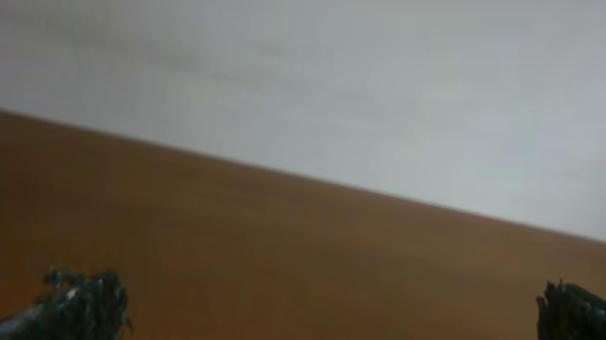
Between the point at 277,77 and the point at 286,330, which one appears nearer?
the point at 286,330

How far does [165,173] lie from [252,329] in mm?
266

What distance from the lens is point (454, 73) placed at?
58.7cm

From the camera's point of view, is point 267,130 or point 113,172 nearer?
point 113,172

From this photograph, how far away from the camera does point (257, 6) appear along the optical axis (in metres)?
0.563

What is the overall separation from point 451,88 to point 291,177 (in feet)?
0.834

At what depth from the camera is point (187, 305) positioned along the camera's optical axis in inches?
15.56

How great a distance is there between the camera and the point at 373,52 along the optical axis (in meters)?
0.580

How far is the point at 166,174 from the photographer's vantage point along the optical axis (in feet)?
1.895

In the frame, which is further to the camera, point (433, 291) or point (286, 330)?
point (433, 291)

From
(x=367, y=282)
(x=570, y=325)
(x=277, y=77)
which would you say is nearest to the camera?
(x=570, y=325)

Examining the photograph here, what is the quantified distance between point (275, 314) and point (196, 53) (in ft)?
1.151

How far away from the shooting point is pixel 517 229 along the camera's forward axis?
661 mm

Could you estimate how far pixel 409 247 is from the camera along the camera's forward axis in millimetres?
553

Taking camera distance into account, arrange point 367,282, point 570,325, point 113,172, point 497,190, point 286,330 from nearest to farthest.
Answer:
1. point 570,325
2. point 286,330
3. point 367,282
4. point 113,172
5. point 497,190

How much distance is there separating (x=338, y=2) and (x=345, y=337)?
0.390m

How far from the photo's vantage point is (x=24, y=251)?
41.1 centimetres

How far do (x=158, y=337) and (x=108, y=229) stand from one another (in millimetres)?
148

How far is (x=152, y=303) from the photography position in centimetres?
39.1

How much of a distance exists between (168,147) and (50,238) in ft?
0.782

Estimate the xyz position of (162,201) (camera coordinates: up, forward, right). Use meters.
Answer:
(-0.034, 0.526, -0.156)

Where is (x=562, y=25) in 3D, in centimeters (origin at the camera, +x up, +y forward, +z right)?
(18.9, 55.4, 33.8)

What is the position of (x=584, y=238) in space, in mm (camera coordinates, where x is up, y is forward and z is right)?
(-109, 679, 441)
